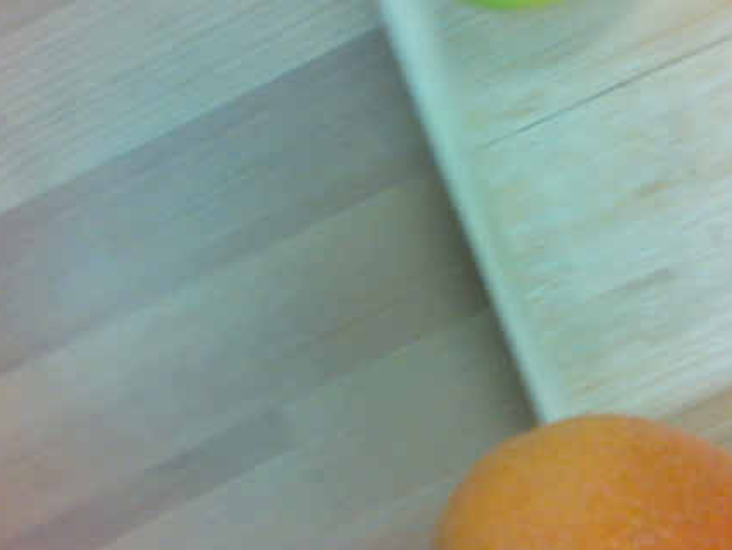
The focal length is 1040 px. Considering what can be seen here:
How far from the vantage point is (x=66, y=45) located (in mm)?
275

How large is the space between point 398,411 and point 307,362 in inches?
1.13

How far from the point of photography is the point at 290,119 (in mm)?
276

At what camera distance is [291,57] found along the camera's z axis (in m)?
0.27

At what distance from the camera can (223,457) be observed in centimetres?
29.6

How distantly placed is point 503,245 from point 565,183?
23mm

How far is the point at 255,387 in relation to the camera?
292 mm

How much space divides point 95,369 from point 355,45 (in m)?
0.12

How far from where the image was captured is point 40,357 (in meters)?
0.29

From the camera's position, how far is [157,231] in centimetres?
28.2

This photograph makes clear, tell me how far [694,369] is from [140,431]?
151 millimetres

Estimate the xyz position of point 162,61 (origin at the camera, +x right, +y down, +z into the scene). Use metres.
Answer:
(-0.054, -0.057, 0.276)

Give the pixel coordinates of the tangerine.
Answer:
(624, 531)

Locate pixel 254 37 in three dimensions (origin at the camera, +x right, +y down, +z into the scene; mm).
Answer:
(-30, -63, 275)

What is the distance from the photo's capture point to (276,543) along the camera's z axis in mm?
300
